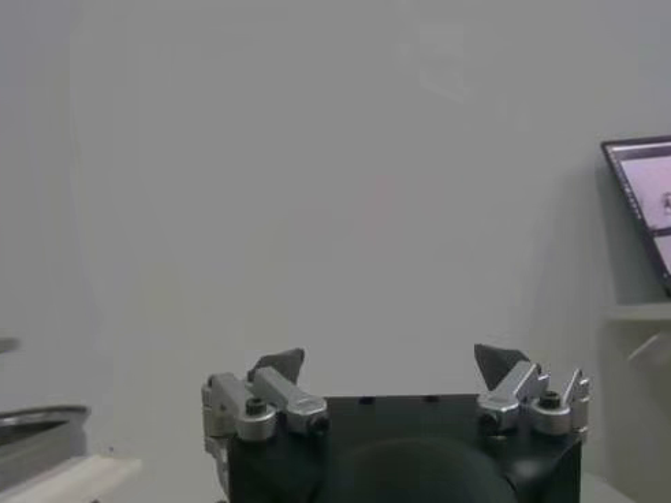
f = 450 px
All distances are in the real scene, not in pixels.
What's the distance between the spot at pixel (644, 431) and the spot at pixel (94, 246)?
81.3 centimetres
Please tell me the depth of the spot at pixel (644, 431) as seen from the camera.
59.7 centimetres, roughly.
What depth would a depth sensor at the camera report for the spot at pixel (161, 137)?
Around 66.0 centimetres.
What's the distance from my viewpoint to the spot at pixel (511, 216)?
It's about 63.8 centimetres away.
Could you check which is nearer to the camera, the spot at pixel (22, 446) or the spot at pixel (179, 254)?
The spot at pixel (22, 446) sits closer.
